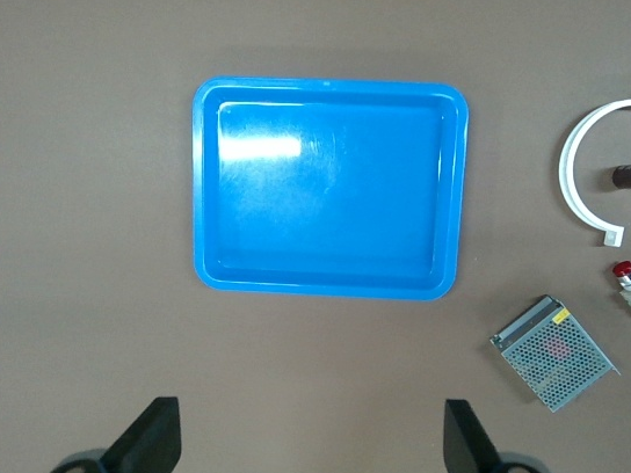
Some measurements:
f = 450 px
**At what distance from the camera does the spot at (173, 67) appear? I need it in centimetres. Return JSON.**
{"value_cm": 58.5}

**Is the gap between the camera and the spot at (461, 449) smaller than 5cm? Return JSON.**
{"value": false}

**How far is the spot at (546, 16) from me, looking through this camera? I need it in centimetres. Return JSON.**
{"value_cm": 53.8}

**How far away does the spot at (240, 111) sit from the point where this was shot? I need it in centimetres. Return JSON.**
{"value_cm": 58.3}

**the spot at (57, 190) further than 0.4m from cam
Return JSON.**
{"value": true}

